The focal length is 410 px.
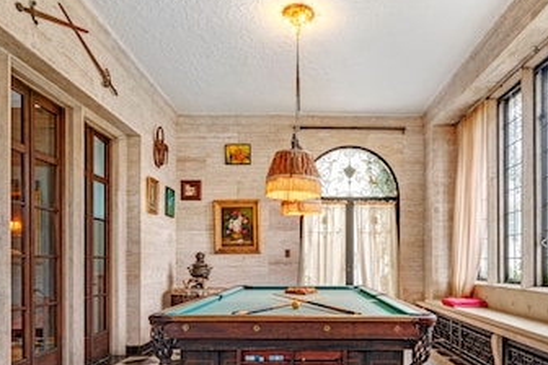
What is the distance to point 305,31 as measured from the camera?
170 inches

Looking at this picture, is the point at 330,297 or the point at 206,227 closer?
the point at 330,297

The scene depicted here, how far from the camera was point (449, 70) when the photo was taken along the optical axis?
5.19 meters

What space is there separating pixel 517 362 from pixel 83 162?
4.69 m

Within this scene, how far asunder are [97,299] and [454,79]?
5.12 meters

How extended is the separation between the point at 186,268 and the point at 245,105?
2.66 m

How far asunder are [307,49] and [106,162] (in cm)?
275

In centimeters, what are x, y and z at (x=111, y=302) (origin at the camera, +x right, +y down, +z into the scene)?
(-195, 149, 503)

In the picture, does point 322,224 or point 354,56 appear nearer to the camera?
point 354,56

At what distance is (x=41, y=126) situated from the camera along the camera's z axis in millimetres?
4204

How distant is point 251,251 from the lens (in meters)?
6.47

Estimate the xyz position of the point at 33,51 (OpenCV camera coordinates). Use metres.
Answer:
(-1.76, -0.93, 3.42)

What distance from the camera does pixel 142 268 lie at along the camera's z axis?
17.2 ft

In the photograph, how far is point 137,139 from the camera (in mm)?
5437

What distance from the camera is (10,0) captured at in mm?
3196

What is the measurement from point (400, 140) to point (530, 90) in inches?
94.6

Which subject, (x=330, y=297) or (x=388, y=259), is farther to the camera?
(x=388, y=259)

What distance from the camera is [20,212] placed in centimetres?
371

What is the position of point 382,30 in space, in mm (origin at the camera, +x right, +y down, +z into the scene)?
(1086, -1447, 4258)

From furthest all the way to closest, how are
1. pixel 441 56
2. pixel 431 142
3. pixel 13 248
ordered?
pixel 431 142, pixel 441 56, pixel 13 248

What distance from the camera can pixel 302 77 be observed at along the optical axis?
5430mm

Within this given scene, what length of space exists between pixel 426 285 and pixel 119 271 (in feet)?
14.3

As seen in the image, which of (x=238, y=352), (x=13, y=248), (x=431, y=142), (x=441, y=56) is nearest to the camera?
(x=238, y=352)
